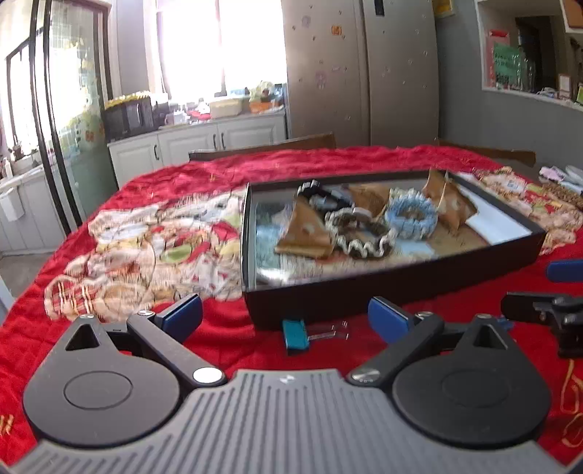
- So how far away from us is the patterned cloth seen at column 145, row 255 in this picture?
A: 0.30 m B: 1.12 m C: 0.57 m D: 2.17 m
- A
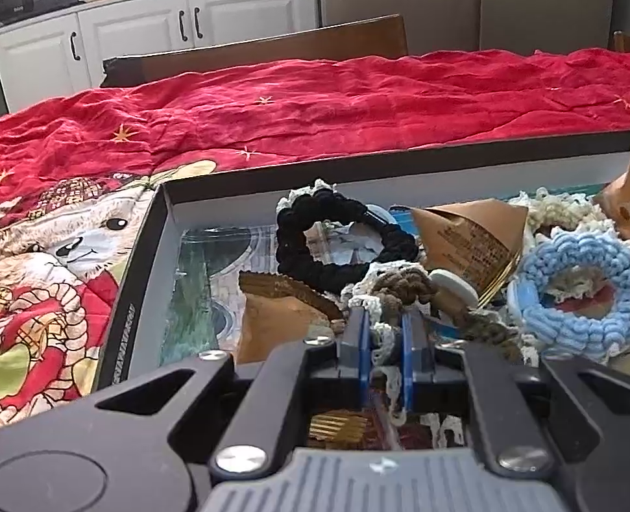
- So how far away from us is the brown packet seen at column 283, row 314 in this picture?
A: 0.16 m B: 0.23 m
- A
